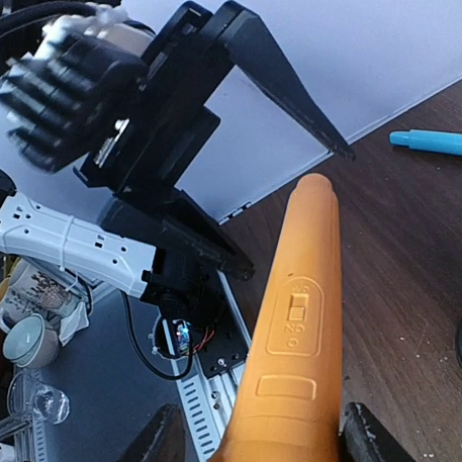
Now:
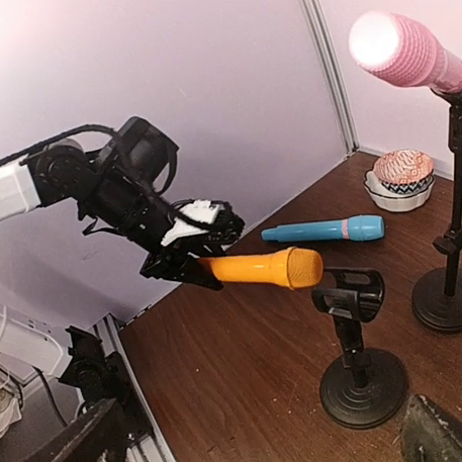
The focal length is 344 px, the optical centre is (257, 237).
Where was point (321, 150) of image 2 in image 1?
[452, 53]
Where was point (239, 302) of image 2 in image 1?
[362, 212]
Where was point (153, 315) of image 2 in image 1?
[254, 216]
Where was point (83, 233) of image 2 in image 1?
hidden
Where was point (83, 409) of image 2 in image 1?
[163, 321]
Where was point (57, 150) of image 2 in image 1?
moved
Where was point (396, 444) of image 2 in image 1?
out of view
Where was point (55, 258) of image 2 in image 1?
hidden
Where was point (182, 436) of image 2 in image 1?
hidden
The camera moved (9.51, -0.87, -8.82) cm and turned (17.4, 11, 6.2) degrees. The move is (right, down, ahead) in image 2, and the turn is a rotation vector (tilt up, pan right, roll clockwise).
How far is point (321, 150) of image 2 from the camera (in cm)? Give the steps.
In image 1: (452, 53)
Lens distortion: too large to triangulate
Depth by eye: about 83.6 cm
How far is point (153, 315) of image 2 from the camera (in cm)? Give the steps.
In image 1: (254, 216)
Lens distortion: too large to triangulate
Depth by eye: about 64.1 cm
